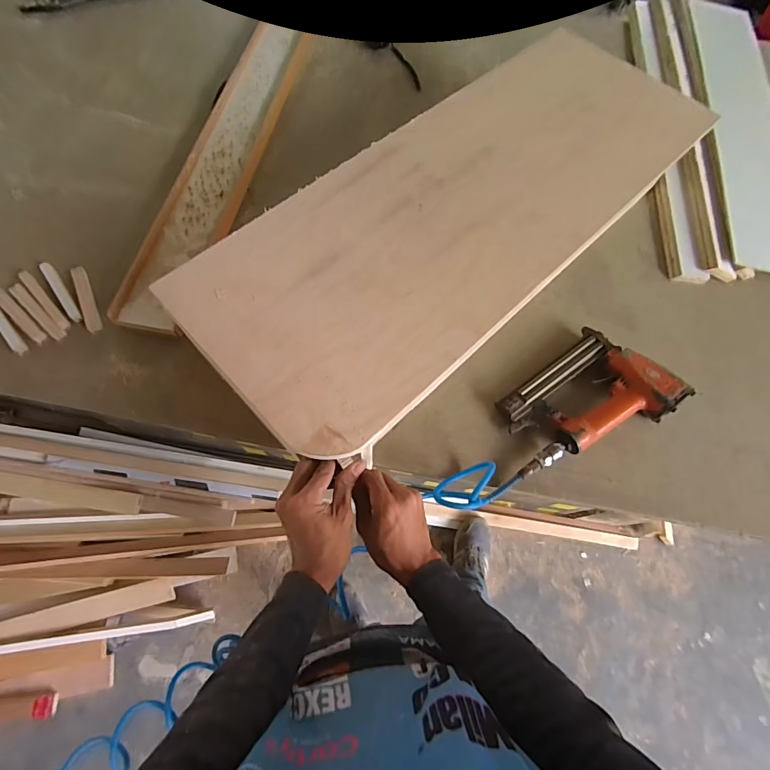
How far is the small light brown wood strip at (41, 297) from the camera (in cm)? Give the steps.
Endpoints: (20, 271), (68, 329)
Physical span ≈ 12.1 cm
Apparent span = √((68 − 20)² + (329 − 271)²) = 75 px
Focal length ≈ 420 px
Distance from the camera = focal length × physical span ÷ apparent span = 420 × 12.1 ÷ 75 = 67.8 cm
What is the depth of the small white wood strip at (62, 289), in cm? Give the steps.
Endpoints: (43, 262), (79, 322)
Physical span ≈ 11.4 cm
Apparent span = √((79 − 43)² + (322 − 262)²) = 70 px
Distance from the camera = focal length × physical span ÷ apparent span = 420 × 11.4 ÷ 70 = 68.4 cm
